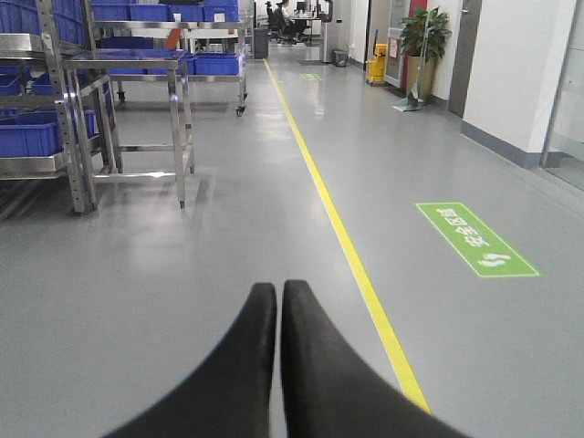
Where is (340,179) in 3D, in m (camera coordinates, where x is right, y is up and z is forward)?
(0.380, 0.127, 2.905)

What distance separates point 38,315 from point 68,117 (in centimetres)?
96.0

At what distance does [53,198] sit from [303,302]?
2.785m

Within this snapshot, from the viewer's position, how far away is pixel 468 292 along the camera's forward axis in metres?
1.767

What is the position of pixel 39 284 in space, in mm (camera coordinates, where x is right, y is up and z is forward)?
(-950, -335, 1791)

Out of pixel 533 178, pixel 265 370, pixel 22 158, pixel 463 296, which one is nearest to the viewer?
pixel 265 370

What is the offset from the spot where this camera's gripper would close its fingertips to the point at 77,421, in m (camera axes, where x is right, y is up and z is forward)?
(-0.540, -0.557, 1.083)

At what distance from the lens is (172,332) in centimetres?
153.3

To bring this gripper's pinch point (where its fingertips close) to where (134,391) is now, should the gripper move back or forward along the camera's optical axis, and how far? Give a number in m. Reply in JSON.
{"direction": "forward", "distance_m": 1.176}

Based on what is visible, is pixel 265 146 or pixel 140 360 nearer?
pixel 140 360

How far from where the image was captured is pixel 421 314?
1.639 metres

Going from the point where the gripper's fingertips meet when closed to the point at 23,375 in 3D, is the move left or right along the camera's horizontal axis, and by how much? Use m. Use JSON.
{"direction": "left", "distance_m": 0.765}

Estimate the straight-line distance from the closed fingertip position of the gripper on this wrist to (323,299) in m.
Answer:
1.634

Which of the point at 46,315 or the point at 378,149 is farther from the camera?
the point at 378,149

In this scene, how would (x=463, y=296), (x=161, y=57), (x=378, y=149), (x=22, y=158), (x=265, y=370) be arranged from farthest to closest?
1. (x=378, y=149)
2. (x=161, y=57)
3. (x=22, y=158)
4. (x=463, y=296)
5. (x=265, y=370)

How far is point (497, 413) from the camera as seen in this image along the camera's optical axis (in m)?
1.241

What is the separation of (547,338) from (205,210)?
5.380 ft

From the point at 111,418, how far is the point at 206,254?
2.870 ft

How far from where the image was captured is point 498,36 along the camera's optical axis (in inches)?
135.59

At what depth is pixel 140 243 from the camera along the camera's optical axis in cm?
209.7

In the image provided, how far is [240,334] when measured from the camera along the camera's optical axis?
0.089m

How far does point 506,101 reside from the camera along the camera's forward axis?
3.330m

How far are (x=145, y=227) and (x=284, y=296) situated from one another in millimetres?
2250

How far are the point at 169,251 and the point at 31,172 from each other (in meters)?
0.764

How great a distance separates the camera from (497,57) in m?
3.440

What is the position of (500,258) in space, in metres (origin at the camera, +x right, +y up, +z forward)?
(0.962, -0.263, 2.006)

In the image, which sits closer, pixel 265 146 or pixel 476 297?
pixel 476 297
